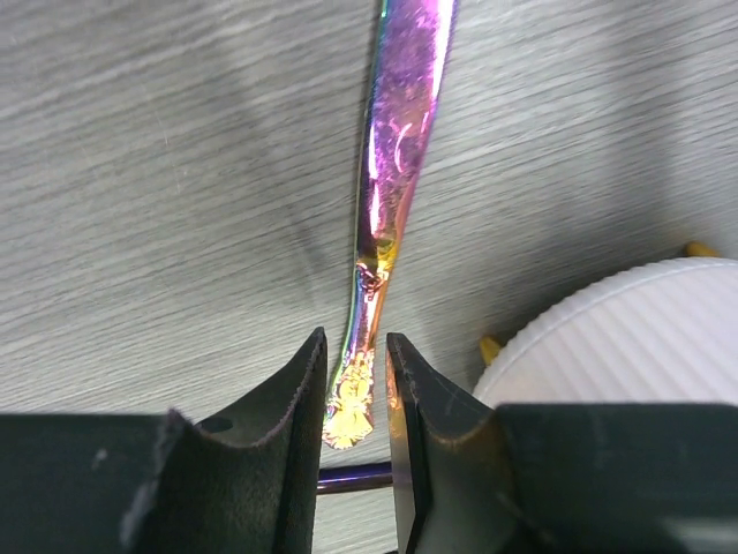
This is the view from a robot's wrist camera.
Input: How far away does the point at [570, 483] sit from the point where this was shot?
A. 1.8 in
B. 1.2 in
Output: B.
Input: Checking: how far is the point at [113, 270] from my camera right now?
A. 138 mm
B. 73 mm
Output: A.
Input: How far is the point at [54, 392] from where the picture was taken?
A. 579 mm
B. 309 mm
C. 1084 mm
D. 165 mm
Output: D.
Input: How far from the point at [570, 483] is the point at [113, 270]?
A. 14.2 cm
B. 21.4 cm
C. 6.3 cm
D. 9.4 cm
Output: A.
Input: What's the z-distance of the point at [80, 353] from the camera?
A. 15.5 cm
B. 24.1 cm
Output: A.
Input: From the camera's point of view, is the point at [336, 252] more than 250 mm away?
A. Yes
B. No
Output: B.
